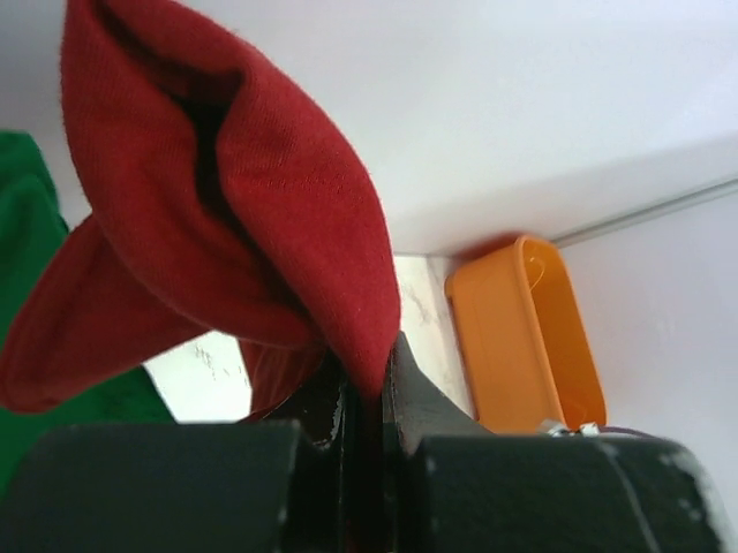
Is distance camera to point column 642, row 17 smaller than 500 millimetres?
Yes
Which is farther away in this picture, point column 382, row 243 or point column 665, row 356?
Point column 665, row 356
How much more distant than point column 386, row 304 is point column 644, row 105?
293 millimetres
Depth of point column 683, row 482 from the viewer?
31 millimetres
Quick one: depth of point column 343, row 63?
257 millimetres
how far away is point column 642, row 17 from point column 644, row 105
147 millimetres
